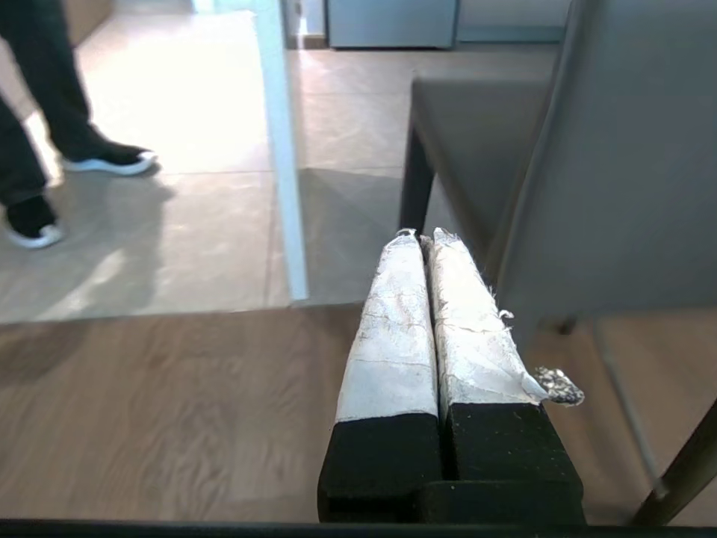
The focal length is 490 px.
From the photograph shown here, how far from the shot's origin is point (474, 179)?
0.491 m

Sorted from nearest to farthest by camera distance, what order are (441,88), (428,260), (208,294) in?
(428,260) < (441,88) < (208,294)

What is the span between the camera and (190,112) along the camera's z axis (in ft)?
6.219

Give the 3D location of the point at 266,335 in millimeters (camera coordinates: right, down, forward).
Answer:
(-203, 147, 1093)

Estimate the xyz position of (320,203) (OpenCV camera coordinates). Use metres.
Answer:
(-0.109, -0.198, 1.469)

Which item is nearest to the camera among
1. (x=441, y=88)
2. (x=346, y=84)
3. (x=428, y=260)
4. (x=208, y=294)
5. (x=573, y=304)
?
(x=428, y=260)

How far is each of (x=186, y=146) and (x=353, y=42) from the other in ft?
3.861

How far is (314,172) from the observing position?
1609mm

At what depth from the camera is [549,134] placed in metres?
0.291

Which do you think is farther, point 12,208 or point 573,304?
point 12,208

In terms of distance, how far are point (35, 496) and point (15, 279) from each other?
1.958ft

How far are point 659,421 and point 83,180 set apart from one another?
1682 millimetres

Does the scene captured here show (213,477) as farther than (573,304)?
Yes

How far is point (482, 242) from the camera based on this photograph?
42.2 centimetres

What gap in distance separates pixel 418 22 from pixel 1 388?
7.441ft

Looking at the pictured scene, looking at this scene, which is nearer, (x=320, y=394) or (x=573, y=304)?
(x=573, y=304)

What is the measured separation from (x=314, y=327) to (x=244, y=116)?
110.0cm

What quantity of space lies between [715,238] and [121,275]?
48.49 inches

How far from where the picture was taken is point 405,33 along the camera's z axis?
7.952 feet

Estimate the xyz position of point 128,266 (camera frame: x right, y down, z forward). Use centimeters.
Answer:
(-58.3, -0.7, 125.4)

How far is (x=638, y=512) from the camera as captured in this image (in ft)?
2.565

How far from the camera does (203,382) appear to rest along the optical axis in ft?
3.284

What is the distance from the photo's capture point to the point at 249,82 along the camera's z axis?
2.114 meters
